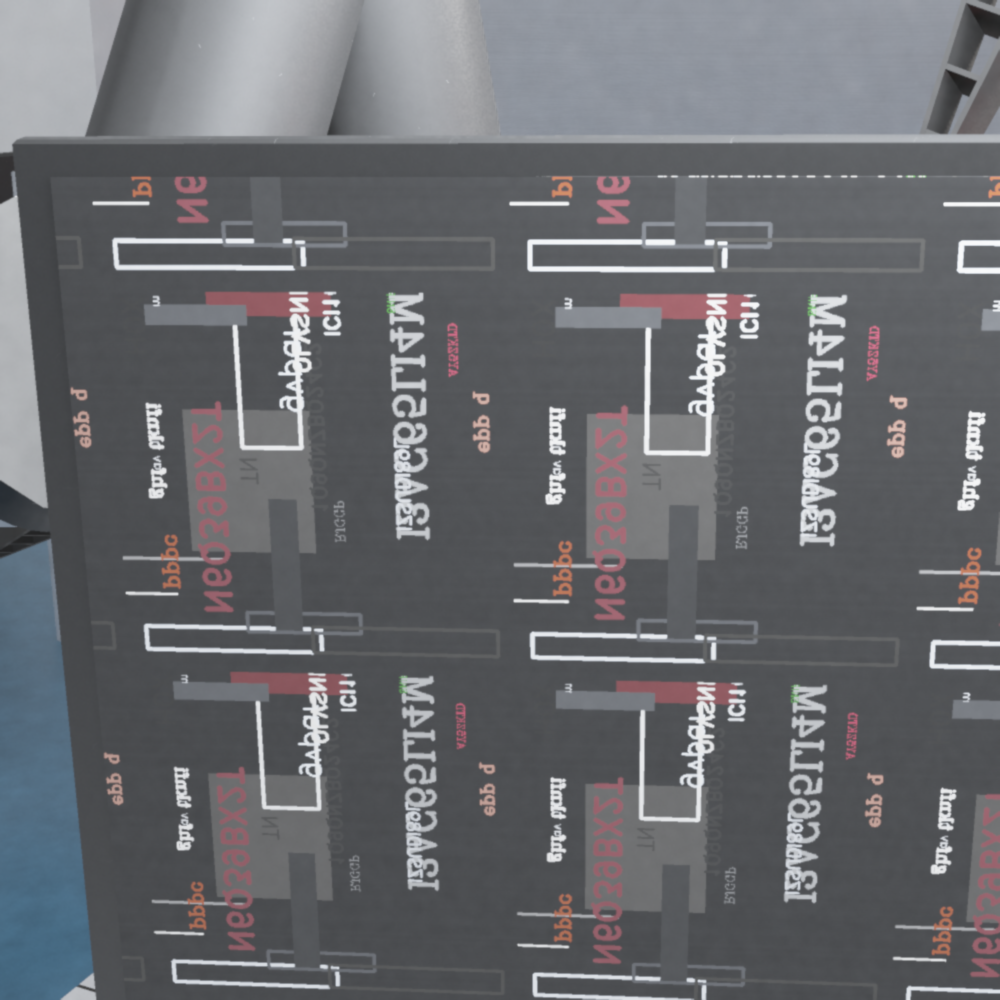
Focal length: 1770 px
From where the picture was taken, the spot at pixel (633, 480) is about 44.9 cm away.
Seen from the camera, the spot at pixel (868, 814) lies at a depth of 47.3 cm.
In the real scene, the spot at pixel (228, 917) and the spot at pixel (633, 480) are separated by 17.2 cm, point to point.
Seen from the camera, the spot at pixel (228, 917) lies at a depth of 50.0 cm.
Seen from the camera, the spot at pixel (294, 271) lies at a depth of 43.9 cm.
